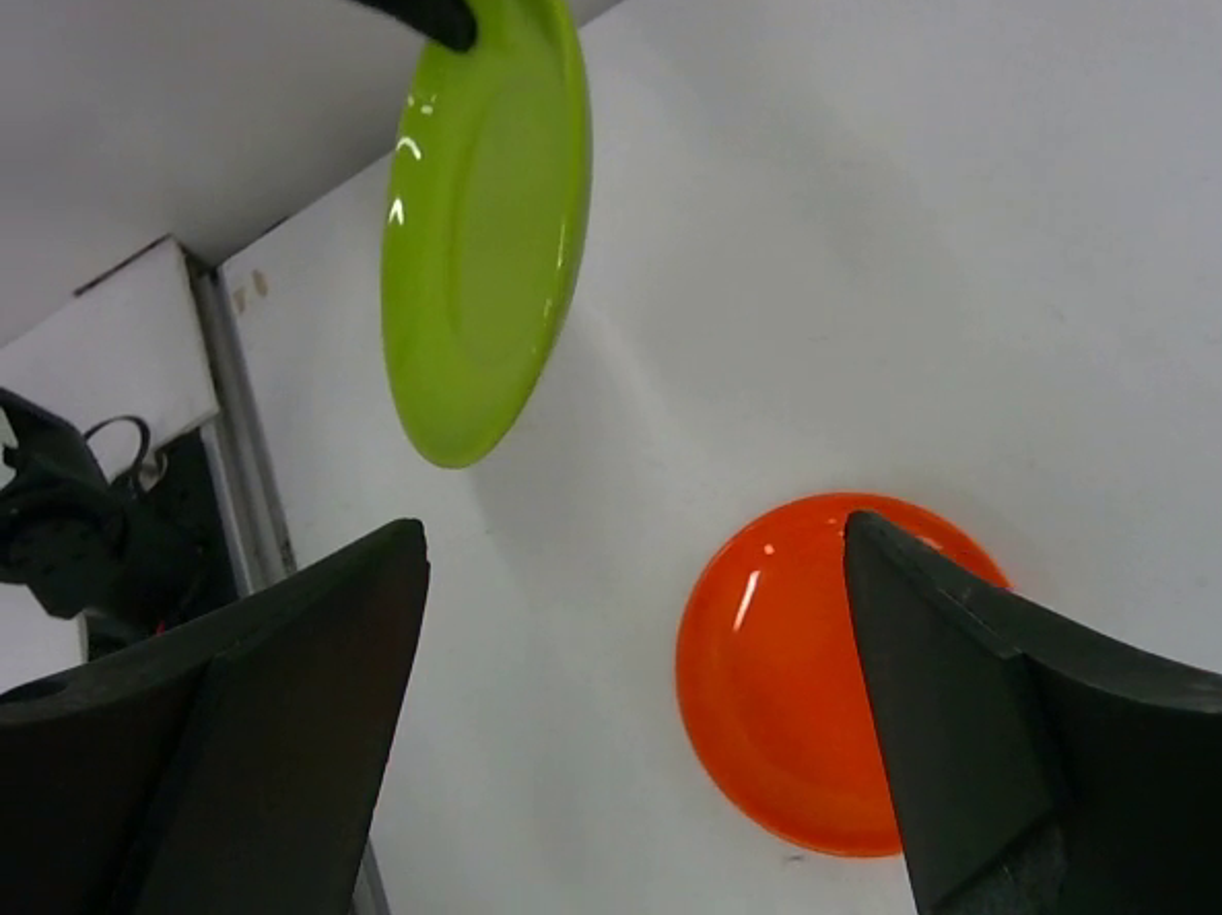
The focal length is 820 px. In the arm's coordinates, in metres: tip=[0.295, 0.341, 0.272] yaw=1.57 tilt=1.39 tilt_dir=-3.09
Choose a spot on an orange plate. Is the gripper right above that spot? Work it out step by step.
Orange plate: pixel (771, 689)
Going straight down, the gripper lands at: (804, 732)
Offset right in the picture ≈ -0.013 m
Offset up in the picture ≈ 0.019 m
Picture right, in the arm's axes = (cos(yaw), sin(yaw)) = (cos(1.57), sin(1.57)) = (0.001, 1.000)
Picture up, in the arm's axes = (-sin(yaw), cos(yaw)) = (-1.000, 0.001)
Move = offset right × picture right + offset up × picture up = -0.013 × (0.001, 1.000) + 0.019 × (-1.000, 0.001) = (-0.019, -0.013) m
Goal = tip + move = (0.295, 0.341) + (-0.019, -0.013) = (0.276, 0.328) m
Length of the move = √((-0.019)² + (-0.013)²) = 0.023 m
Lined up (within 0.02 m)? 0.023 ≥ 0.02, so no
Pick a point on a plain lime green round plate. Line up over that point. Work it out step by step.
Plain lime green round plate: pixel (487, 205)
Going straight down, the gripper lands at: (804, 732)
Offset right in the picture ≈ -0.065 m
Offset up in the picture ≈ 0.138 m
Picture right, in the arm's axes = (cos(yaw), sin(yaw)) = (cos(1.57), sin(1.57)) = (0.001, 1.000)
Picture up, in the arm's axes = (-sin(yaw), cos(yaw)) = (-1.000, 0.001)
Move = offset right × picture right + offset up × picture up = -0.065 × (0.001, 1.000) + 0.138 × (-1.000, 0.001) = (-0.138, -0.065) m
Goal = tip + move = (0.295, 0.341) + (-0.138, -0.065) = (0.157, 0.276) m
Length of the move = √((-0.138)² + (-0.065)²) = 0.153 m
Lined up before moving (within 0.02 m)? 0.153 ≥ 0.02, so no
